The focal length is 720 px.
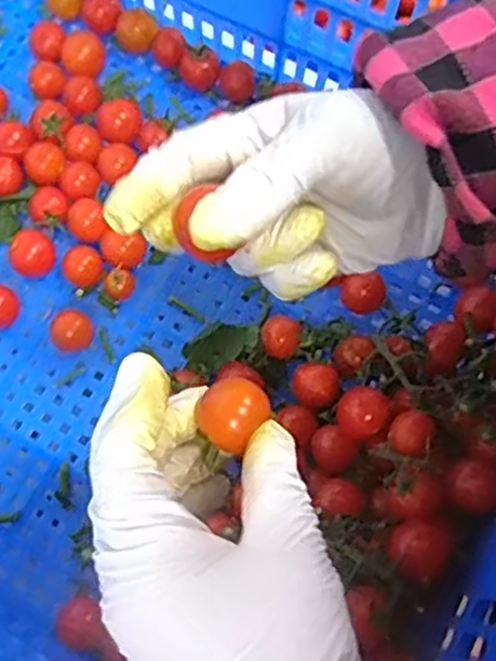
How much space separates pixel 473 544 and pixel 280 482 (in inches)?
6.66

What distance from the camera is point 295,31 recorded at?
44.2 cm

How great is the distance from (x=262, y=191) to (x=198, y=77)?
264 mm

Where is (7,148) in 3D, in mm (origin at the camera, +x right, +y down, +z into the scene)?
(-152, -114, 460)

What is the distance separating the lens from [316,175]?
0.25 meters

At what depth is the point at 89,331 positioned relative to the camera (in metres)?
0.43

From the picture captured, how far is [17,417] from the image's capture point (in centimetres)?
42.7

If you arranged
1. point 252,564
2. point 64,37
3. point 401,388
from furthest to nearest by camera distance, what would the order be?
1. point 64,37
2. point 401,388
3. point 252,564

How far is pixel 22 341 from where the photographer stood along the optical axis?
1.451 ft

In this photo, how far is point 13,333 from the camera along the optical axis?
444 mm

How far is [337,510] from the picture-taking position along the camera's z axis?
37.0 centimetres

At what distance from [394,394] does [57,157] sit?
25.6 centimetres

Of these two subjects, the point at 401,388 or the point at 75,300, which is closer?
the point at 401,388

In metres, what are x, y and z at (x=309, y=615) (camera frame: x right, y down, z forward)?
(0.017, 0.080, 0.199)

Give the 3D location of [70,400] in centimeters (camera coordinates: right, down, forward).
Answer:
(-10.8, 4.2, 43.3)

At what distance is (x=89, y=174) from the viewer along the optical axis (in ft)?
1.50

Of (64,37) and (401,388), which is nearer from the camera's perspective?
(401,388)

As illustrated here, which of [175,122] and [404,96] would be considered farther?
[175,122]

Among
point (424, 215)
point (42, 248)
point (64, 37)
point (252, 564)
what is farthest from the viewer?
point (64, 37)

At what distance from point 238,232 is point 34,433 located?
0.759 ft

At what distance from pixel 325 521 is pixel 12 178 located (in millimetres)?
284

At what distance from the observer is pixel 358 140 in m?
0.25

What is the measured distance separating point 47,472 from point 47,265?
0.12 meters
